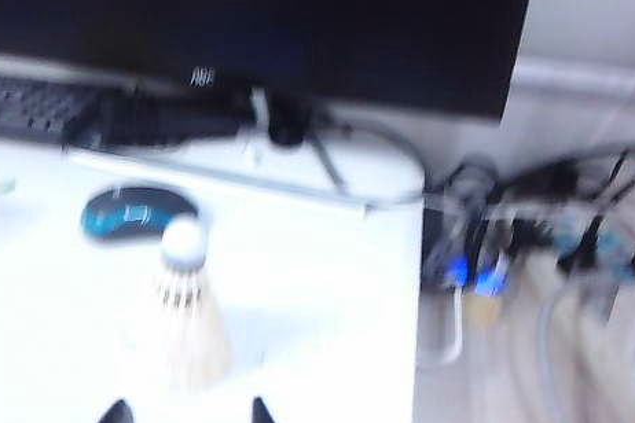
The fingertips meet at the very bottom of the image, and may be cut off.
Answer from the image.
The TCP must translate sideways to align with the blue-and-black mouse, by 11 cm left.
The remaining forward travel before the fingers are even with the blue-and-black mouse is 34 cm.
